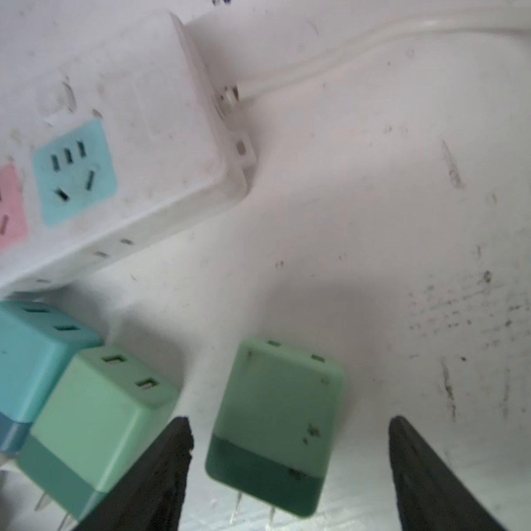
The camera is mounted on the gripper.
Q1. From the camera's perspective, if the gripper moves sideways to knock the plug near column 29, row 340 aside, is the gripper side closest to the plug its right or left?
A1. left

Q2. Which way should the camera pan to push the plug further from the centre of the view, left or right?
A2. right

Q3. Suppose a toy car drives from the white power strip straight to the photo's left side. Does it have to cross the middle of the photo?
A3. no

